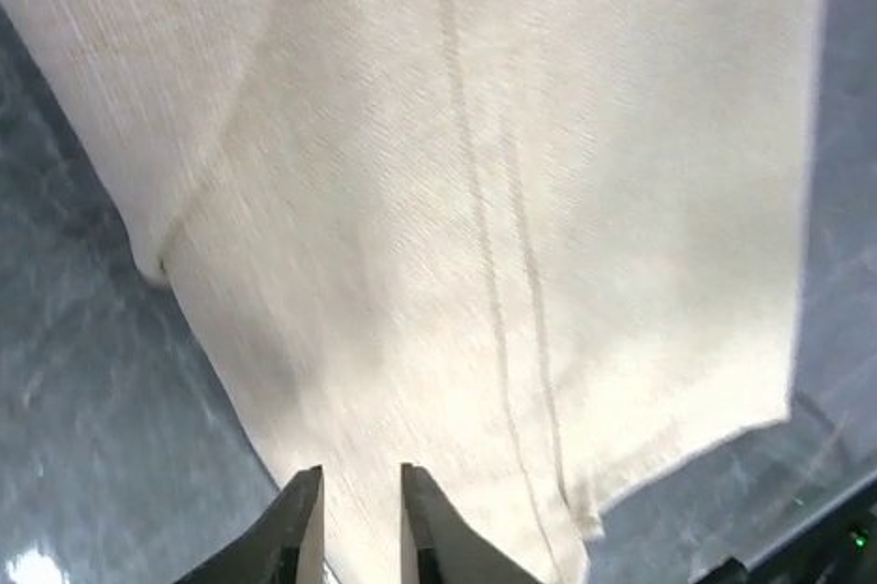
Is the gripper going to be short of the plain beige cloth napkin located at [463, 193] even after moving 6 inches in the direction it points? Yes or no? -> No.
How far must I translate sideways so my jaws align with the plain beige cloth napkin? In inches, please. Roughly is fine. -> Right: 1 inch.
